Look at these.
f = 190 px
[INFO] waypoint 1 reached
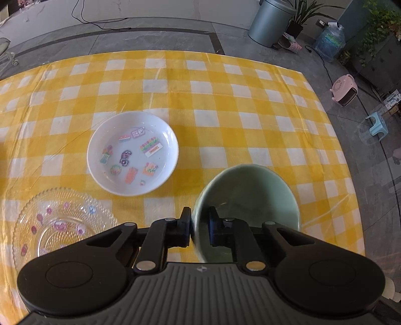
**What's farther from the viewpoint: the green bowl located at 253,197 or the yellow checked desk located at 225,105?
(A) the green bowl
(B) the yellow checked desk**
(B)

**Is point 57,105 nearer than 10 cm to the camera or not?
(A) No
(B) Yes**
(A)

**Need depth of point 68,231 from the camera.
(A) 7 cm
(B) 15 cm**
(B)

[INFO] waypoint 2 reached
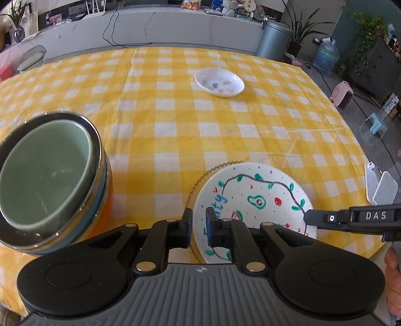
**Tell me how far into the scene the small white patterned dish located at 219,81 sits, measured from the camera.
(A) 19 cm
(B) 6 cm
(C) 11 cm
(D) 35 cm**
(D)

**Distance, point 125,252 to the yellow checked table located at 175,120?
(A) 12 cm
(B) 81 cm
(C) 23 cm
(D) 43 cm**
(C)

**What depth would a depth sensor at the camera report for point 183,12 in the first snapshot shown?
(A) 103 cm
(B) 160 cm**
(A)

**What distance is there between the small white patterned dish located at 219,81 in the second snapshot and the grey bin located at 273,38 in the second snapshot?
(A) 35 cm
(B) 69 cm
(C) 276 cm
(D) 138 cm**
(D)

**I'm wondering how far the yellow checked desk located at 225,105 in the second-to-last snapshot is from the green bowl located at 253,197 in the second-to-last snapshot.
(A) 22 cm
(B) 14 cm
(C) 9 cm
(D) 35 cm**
(B)

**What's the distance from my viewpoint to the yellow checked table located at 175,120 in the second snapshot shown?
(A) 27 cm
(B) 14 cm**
(A)

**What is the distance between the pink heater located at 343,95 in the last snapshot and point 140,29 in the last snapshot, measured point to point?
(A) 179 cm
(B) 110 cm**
(A)

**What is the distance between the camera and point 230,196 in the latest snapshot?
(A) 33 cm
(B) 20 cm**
(B)

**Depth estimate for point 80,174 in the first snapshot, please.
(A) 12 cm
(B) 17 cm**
(B)

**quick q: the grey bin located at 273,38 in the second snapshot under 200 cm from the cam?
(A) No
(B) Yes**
(B)

